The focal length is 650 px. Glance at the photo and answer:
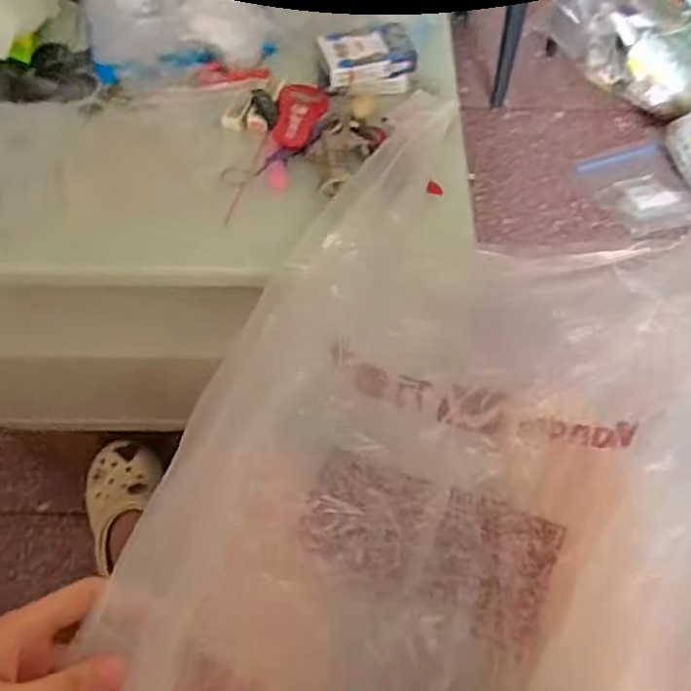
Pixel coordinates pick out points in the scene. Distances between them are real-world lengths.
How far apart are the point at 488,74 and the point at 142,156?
1.160 m

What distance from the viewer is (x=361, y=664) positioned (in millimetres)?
353

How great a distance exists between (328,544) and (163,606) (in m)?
0.095

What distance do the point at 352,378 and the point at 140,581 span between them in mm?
184

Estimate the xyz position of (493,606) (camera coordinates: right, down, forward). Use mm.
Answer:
(85, 150, 374)

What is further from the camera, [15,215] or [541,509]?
[15,215]

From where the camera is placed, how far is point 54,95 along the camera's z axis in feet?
2.154

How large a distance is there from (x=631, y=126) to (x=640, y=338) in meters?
1.202

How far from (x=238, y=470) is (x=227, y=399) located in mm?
52

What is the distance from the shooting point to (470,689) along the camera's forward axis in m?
0.357

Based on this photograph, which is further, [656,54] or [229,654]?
[656,54]

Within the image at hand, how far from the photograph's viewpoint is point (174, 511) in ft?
1.233

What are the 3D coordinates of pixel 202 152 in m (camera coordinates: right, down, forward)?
(-0.136, -0.185, 0.622)

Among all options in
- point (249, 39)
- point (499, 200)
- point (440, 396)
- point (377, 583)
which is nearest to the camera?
point (377, 583)

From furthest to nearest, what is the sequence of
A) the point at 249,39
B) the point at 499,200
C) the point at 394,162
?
the point at 499,200 → the point at 249,39 → the point at 394,162

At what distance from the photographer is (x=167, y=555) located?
0.362 metres

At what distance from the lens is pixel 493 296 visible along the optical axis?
1.411 feet

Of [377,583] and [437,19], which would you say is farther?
[437,19]

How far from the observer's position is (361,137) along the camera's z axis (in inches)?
23.77

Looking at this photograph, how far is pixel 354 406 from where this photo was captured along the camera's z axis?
44.1 cm

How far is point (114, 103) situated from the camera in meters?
0.656

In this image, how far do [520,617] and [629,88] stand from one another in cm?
135.7

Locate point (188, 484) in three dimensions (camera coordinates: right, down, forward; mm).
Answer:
(-93, 82, 385)
